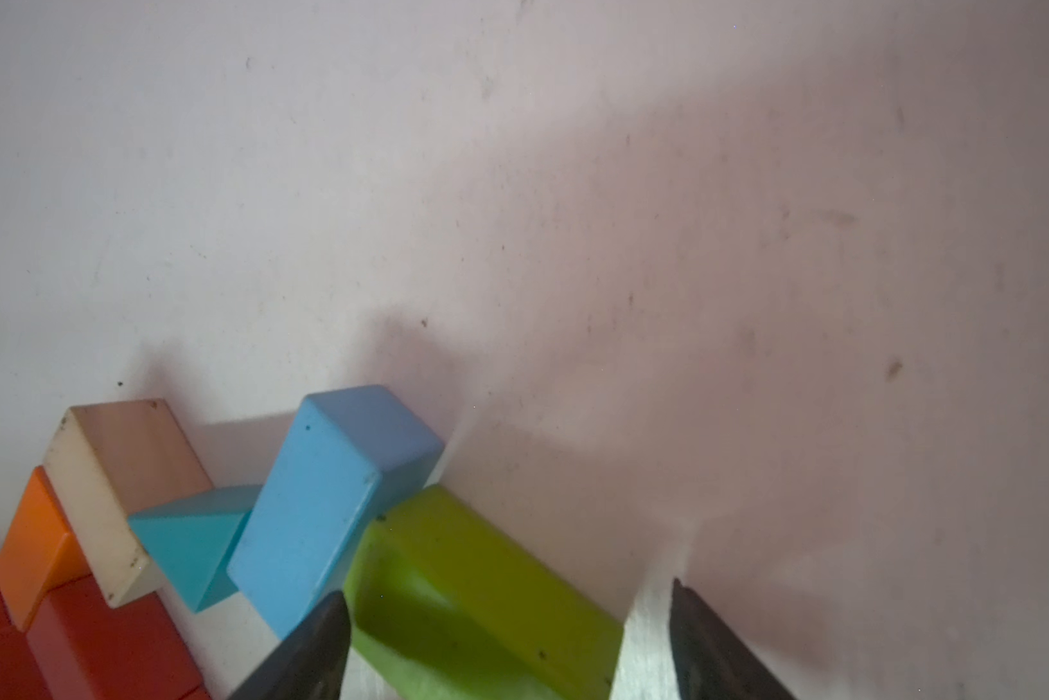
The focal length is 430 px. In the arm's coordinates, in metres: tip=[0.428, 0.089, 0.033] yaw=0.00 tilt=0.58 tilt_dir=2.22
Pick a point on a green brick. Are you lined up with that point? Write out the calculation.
Green brick: at (486, 625)
Going straight down, the gripper lands at: (518, 614)
Offset right in the picture: about -0.005 m
Offset up in the picture: about 0.000 m
Picture right, in the arm's axes = (cos(yaw), sin(yaw)) = (cos(0.00), sin(0.00)) = (1.000, 0.000)
Picture up, in the arm's axes = (-sin(yaw), cos(yaw)) = (0.000, 1.000)
Move = offset right * picture right + offset up * picture up = -0.005 * (1.000, 0.000) + 0.000 * (0.000, 1.000) = (-0.005, 0.000) m
New position = tip + move = (0.428, 0.089) + (-0.005, 0.000) = (0.423, 0.089) m
Distance to move = sqrt((-0.005)^2 + 0.000^2) = 0.005 m
Lined up (within 0.02 m)? 0.005 < 0.02, so yes
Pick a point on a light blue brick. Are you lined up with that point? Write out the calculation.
Light blue brick: at (325, 509)
Going straight down, the gripper lands at: (518, 614)
Offset right in the picture: about -0.047 m
Offset up in the picture: about 0.018 m
Picture right, in the arm's axes = (cos(yaw), sin(yaw)) = (cos(0.00), sin(0.00)) = (1.000, 0.000)
Picture up, in the arm's axes = (-sin(yaw), cos(yaw)) = (0.000, 1.000)
Move = offset right * picture right + offset up * picture up = -0.047 * (1.000, 0.000) + 0.018 * (0.000, 1.000) = (-0.047, 0.018) m
New position = tip + move = (0.428, 0.089) + (-0.047, 0.018) = (0.381, 0.107) m
Distance to move = sqrt((-0.047)^2 + 0.018^2) = 0.050 m
Lined up (within 0.02 m)? 0.050 >= 0.02, so no
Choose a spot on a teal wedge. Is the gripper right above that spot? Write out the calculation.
Teal wedge: at (193, 543)
Going straight down, the gripper lands at: (518, 614)
Offset right in the picture: about -0.098 m
Offset up in the picture: about 0.002 m
Picture right, in the arm's axes = (cos(yaw), sin(yaw)) = (cos(0.00), sin(0.00)) = (1.000, 0.000)
Picture up, in the arm's axes = (-sin(yaw), cos(yaw)) = (0.000, 1.000)
Move = offset right * picture right + offset up * picture up = -0.098 * (1.000, 0.000) + 0.002 * (0.000, 1.000) = (-0.098, 0.002) m
New position = tip + move = (0.428, 0.089) + (-0.098, 0.002) = (0.330, 0.091) m
Distance to move = sqrt((-0.098)^2 + 0.002^2) = 0.098 m
Lined up (within 0.02 m)? 0.098 >= 0.02, so no
